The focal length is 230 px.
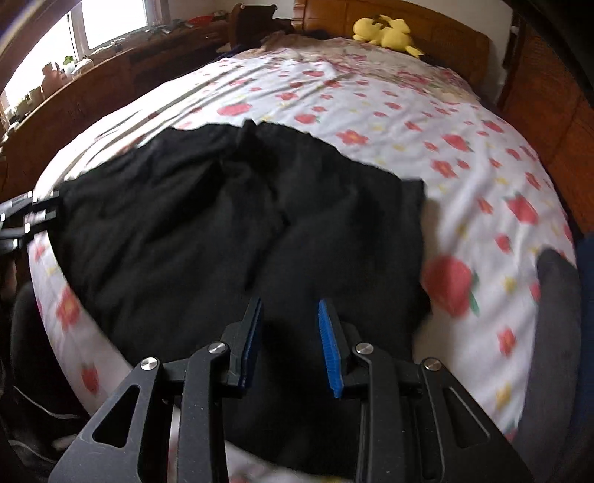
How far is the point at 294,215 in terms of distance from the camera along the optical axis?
19.9 cm

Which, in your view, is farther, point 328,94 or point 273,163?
point 328,94

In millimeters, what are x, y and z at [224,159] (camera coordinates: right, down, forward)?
(-77, -103, 244)

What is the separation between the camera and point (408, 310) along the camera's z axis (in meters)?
0.143

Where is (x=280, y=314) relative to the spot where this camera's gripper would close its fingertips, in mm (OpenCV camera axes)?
(-8, 7, 16)

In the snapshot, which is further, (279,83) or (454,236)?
(279,83)

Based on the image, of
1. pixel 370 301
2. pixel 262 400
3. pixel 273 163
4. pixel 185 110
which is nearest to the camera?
pixel 262 400

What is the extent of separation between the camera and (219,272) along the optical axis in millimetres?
169

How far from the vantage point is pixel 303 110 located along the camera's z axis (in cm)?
39.3

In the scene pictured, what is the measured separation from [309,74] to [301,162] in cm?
55.0

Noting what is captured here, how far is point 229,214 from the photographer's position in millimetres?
199

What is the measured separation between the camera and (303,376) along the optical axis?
12.0 cm

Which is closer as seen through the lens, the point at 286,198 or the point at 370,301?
the point at 370,301

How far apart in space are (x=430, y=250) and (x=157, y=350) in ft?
0.900

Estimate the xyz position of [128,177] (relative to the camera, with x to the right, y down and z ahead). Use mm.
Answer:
(-216, -95, 237)

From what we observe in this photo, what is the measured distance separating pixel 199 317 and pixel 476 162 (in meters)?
0.500

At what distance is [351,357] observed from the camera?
7.3 centimetres

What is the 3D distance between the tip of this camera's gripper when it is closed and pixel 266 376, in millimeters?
43

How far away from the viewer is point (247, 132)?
258 mm

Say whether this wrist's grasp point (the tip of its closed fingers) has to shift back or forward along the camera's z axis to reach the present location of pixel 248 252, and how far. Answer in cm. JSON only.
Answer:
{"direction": "forward", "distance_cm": 4.7}

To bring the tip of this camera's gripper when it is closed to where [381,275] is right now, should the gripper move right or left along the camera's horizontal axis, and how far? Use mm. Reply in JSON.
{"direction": "right", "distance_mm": 67}

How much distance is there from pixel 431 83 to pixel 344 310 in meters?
1.112

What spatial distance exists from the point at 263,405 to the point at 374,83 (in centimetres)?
82.4

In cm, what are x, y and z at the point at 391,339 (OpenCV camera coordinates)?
(6.5, 5.8, 12.8)

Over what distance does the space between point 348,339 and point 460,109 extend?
0.796 metres

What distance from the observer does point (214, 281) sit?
16.6 cm

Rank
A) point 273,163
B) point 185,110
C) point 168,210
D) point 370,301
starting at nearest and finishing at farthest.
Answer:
point 370,301, point 168,210, point 273,163, point 185,110
